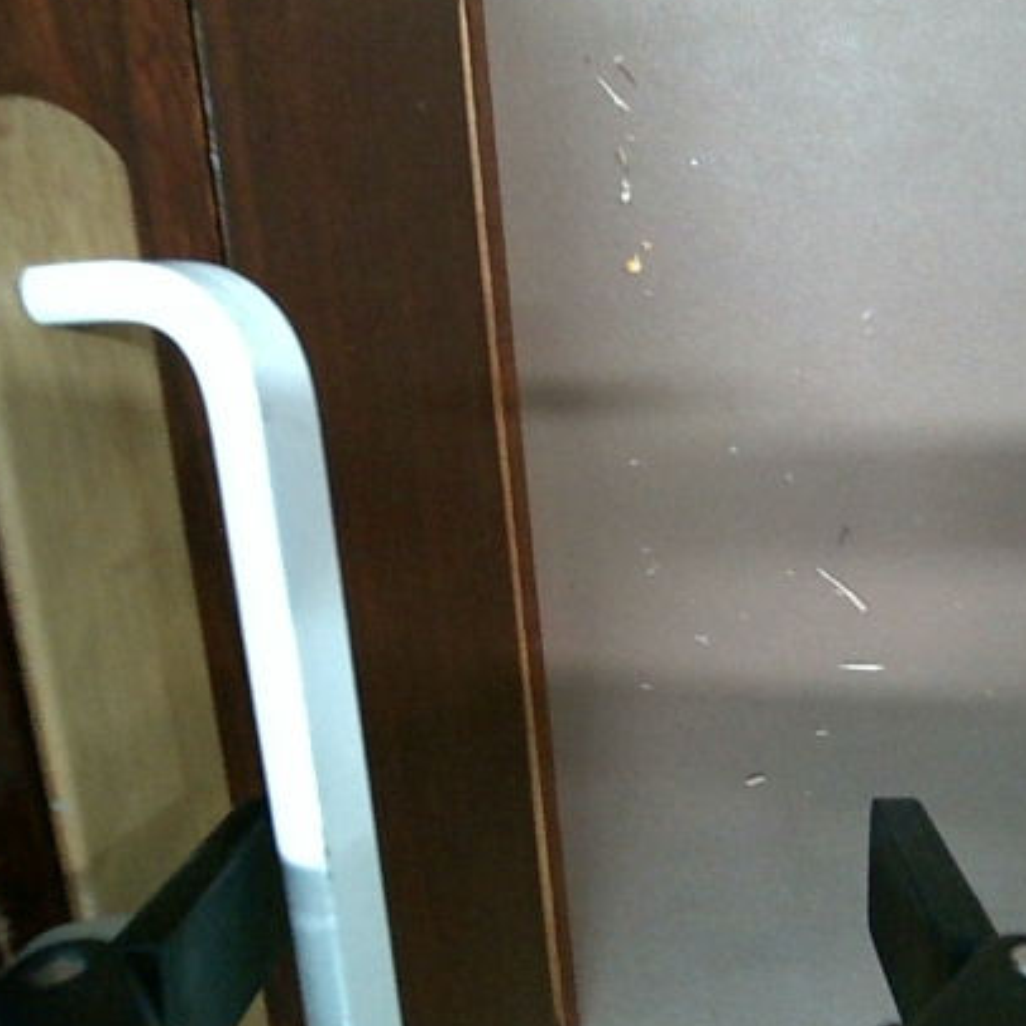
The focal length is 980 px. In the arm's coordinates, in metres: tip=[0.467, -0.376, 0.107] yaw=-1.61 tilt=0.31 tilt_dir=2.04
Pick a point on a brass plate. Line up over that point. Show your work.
Brass plate: at (66, 552)
Going straight down, the gripper lands at: (718, 585)
Gap right in the picture ≈ -0.055 m
Gap up in the picture ≈ 0.059 m
Picture right, in the arm's axes = (cos(yaw), sin(yaw)) = (cos(-1.61), sin(-1.61)) = (-0.039, -0.999)
Picture up, in the arm's axes = (-sin(yaw), cos(yaw)) = (0.999, -0.039)
Move = gap right × picture right + gap up × picture up = -0.055 × (-0.039, -0.999) + 0.059 × (0.999, -0.039) = (0.061, 0.053) m
New position = tip + move = (0.467, -0.376) + (0.061, 0.053) = (0.528, -0.323) m
Distance to move = √(0.061² + 0.053²) = 0.081 m
Lined up before the move (within 0.02 m)? 0.081 ≥ 0.02, so no
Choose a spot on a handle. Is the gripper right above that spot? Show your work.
Handle: at (294, 678)
Going straight down, the gripper lands at: (718, 585)
Gap right in the picture ≈ -0.022 m
Gap up in the picture ≈ 0.045 m, ignoring height (the point only appears below the landing spot because of the viewpoint)
Picture right, in the arm's axes = (cos(yaw), sin(yaw)) = (cos(-1.61), sin(-1.61)) = (-0.039, -0.999)
Picture up, in the arm's axes = (-sin(yaw), cos(yaw)) = (0.999, -0.039)
Move = gap right × picture right + gap up × picture up = -0.022 × (-0.039, -0.999) + 0.045 × (0.999, -0.039) = (0.046, 0.020) m
New position = tip + move = (0.467, -0.376) + (0.046, 0.020) = (0.513, -0.356) m
Distance to move = √(0.046² + 0.020²) = 0.050 m
Lined up (within 0.02 m)? 0.050 ≥ 0.02, so no
